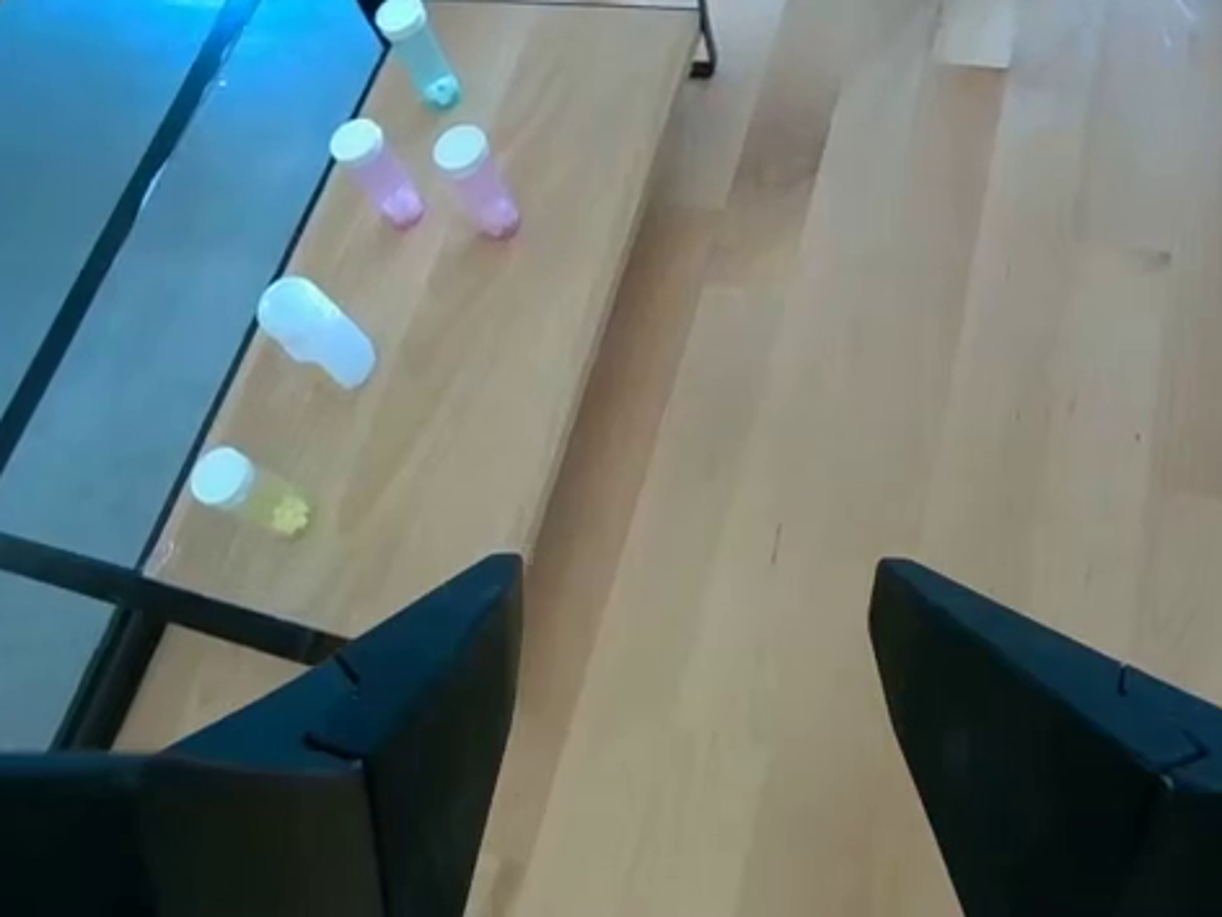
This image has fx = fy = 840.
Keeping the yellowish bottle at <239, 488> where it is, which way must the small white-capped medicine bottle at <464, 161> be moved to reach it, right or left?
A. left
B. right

A. left

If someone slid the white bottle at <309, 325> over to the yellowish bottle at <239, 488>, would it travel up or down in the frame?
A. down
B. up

A. down

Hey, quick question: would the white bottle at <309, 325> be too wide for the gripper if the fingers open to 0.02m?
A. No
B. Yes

B. Yes

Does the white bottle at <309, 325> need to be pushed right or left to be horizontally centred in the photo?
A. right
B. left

A. right

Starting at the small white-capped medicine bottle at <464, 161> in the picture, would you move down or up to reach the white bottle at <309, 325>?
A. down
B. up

A. down

